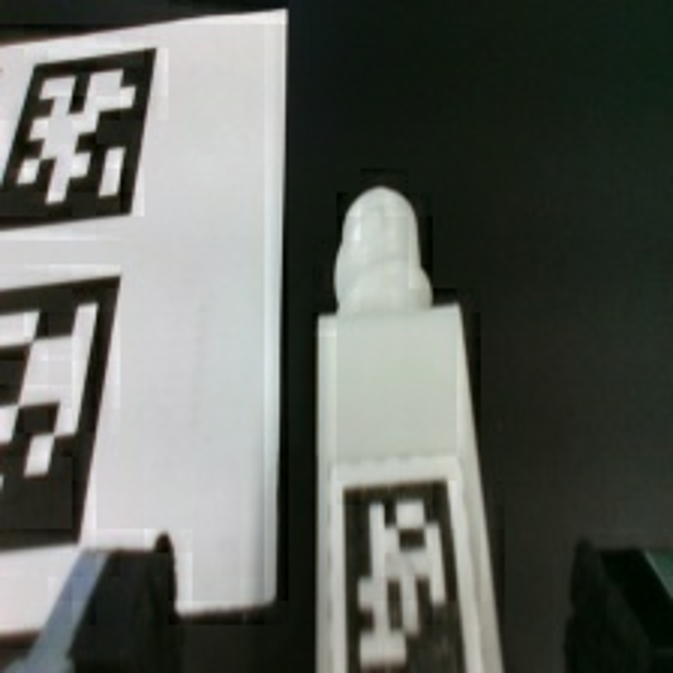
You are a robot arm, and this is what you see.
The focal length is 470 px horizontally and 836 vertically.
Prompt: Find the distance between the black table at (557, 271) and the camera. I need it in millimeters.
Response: 139

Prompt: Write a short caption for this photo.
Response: A white part with a rounded tip and a black-and-white marker lies beside a sheet of printed markers on a black surface.

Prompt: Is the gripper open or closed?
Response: Open

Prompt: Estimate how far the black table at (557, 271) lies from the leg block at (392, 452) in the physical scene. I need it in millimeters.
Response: 75

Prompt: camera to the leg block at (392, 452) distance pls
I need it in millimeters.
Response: 92

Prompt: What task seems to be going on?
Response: A gripper seems to be approaching a white tagged part, perhaps to pick it up.

